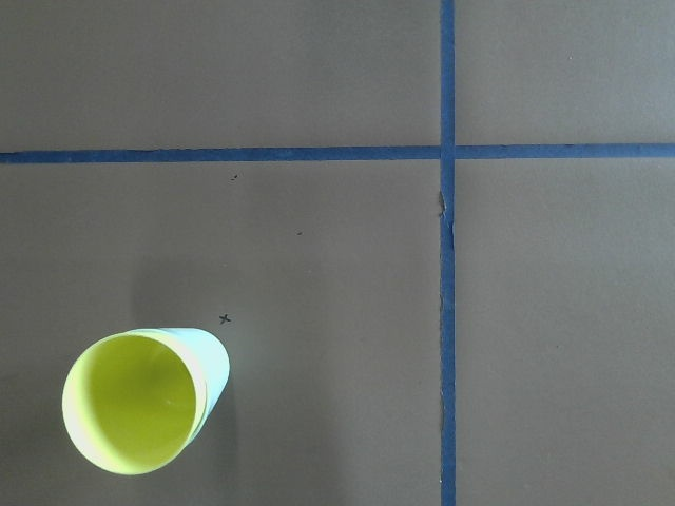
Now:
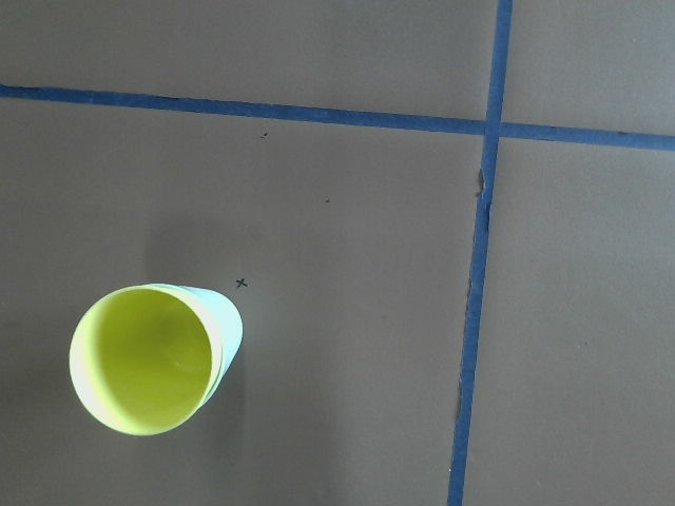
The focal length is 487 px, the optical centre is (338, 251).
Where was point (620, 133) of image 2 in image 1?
[567, 145]
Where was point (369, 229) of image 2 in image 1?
[341, 256]
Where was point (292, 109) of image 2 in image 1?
[259, 150]
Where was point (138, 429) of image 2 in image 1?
[132, 469]
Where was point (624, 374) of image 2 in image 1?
[597, 373]
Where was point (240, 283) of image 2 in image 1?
[224, 318]
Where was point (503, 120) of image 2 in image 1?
[457, 144]
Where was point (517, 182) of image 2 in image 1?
[476, 200]
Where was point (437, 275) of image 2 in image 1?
[409, 294]
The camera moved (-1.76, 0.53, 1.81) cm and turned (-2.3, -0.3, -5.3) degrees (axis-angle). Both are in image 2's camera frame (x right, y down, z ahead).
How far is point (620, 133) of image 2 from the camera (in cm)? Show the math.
Same point in image 1: (567, 145)
Lens distortion: small
Corrected for the turn = (567, 145) rotated by (2.3, 0.3, 5.3) degrees = (582, 146)
Shift in x = 582 - 620 = -38 px
Pixels from centre = 582 - 338 = 244 px
Depth = (focal length · move right - pixels from centre · move ahead) / shift = (487 · (-1.76) - 244 · 1.81) / (-38) = (-857.12 - 441.64) / (-38) = -1298.76 / (-38) = 34.2 cm
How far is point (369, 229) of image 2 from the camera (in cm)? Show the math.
Same point in image 1: (341, 256)
Lens distortion: small
Corrected for the turn = (341, 256) rotated by (2.3, 0.3, 5.3) degrees = (344, 237)
Shift in x = 344 - 369 = -25 px
Pixels from centre = 344 - 338 = 6 px
Depth = (focal length · move right - pixels from centre · move ahead) / shift = (487 · (-1.76) - 6 · 1.81) / (-25) = (-857.12 - 10.86) / (-25) = -867.98 / (-25) = 34.7 cm
